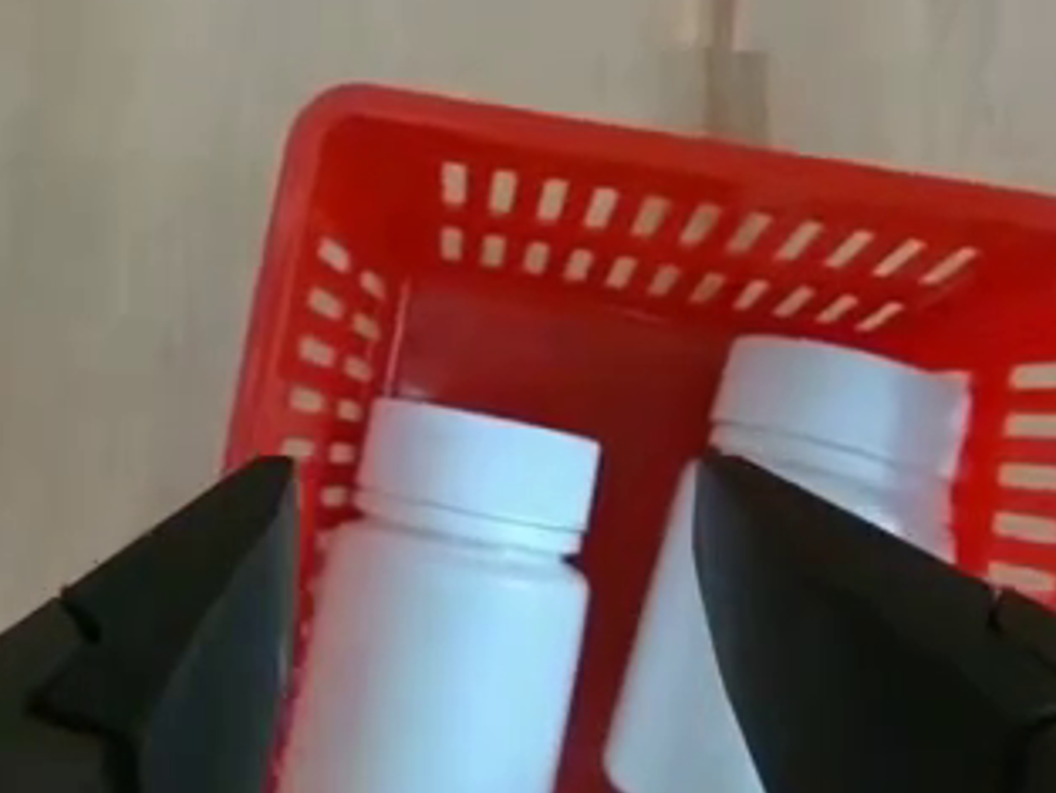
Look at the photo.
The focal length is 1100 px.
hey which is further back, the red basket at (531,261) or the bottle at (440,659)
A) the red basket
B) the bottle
A
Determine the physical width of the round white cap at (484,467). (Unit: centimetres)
1.4 centimetres
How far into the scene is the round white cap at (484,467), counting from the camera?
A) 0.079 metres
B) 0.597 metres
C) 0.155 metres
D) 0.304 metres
C
